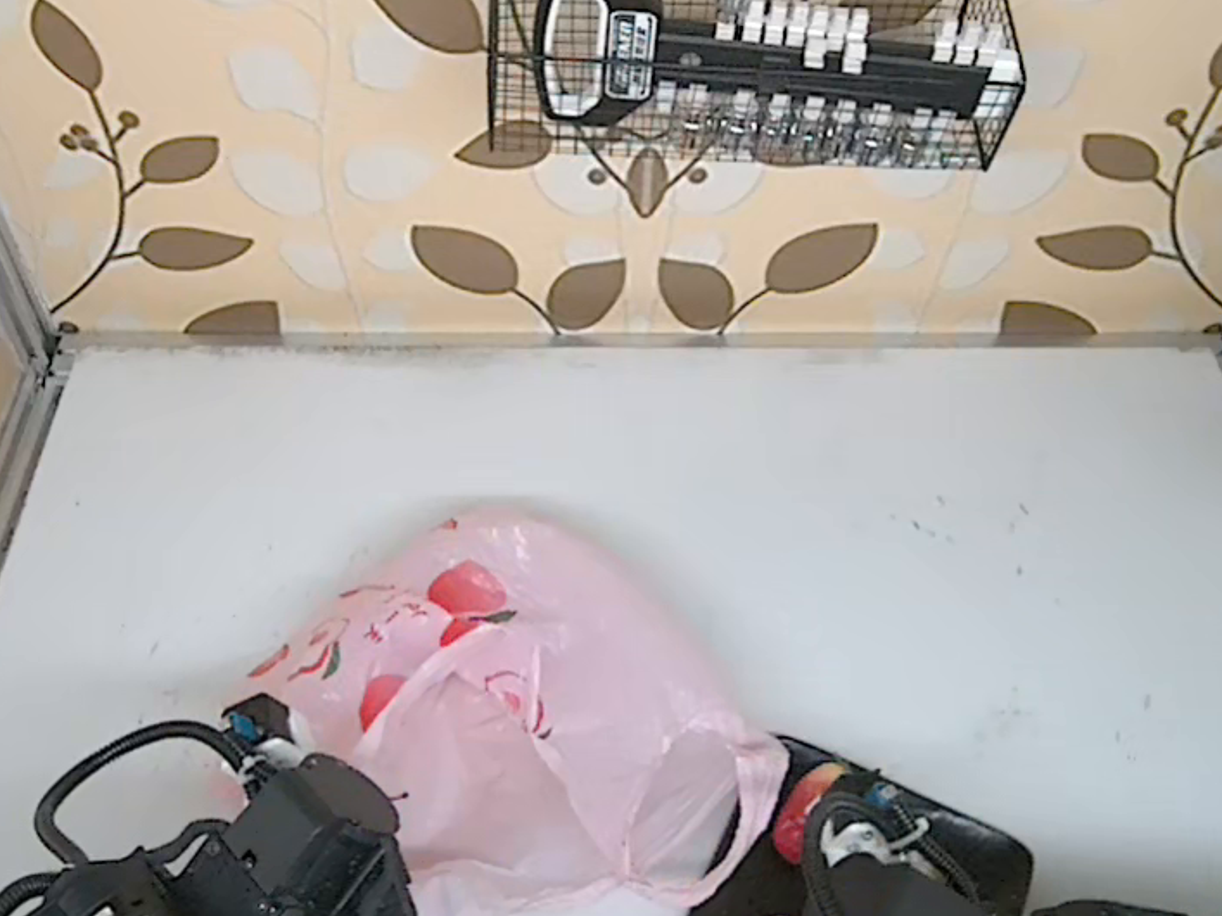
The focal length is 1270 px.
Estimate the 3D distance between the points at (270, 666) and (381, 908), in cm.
37.0
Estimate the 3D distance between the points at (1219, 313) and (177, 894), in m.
1.112
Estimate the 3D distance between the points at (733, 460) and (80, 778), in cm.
63.5
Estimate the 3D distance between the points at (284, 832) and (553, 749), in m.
0.326
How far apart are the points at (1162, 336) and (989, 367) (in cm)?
18.4
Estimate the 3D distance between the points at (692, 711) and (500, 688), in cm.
15.1
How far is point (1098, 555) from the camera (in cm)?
107.9
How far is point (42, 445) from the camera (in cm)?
116.9
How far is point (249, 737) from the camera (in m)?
0.699
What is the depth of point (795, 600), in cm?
105.3
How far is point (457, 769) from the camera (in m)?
0.954
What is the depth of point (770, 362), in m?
1.229
